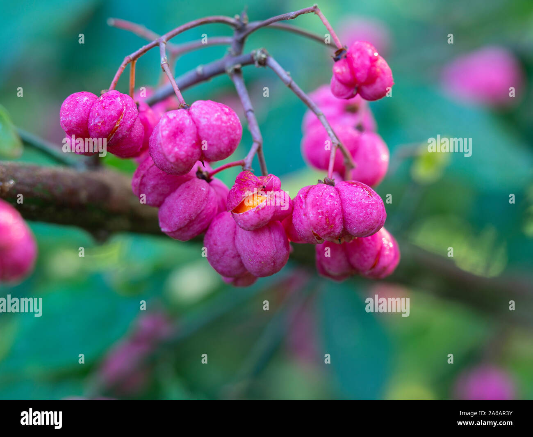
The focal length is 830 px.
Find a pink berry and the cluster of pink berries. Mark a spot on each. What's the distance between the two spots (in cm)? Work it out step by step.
Pink berry: at (337, 211), depth: about 11.7 cm
Cluster of pink berries: at (258, 199), depth: about 11.5 cm
Difference in the image plane: about 1.1 cm
Depth difference = 11.7 - 11.5 = 0.2 cm
Total distance = sqrt(difference in the image plane^2 + depth difference^2) = sqrt(1.1^2 + 0.2^2) = 1.1 cm
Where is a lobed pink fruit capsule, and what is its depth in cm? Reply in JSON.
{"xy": [195, 136], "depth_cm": 11.4}
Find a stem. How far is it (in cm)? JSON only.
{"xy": [167, 39], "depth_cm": 11.8}
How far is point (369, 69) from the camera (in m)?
0.122
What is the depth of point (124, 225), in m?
0.159
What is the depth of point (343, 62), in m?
0.124
